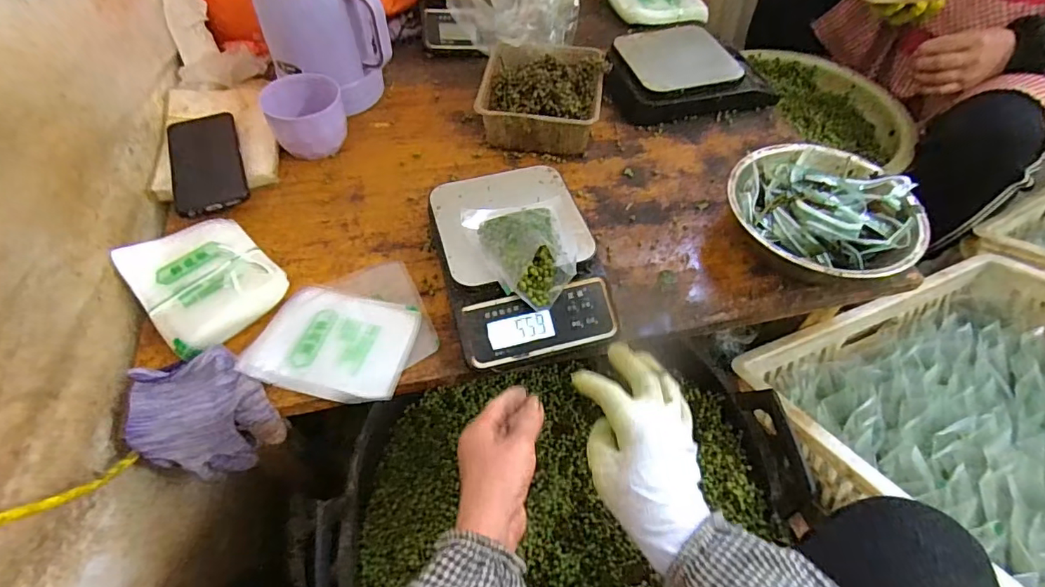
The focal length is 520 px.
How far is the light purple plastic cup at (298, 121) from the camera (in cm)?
63.9
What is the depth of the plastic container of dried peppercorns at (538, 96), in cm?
68.7
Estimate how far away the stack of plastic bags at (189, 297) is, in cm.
50.8
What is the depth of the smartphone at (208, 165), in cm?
61.1
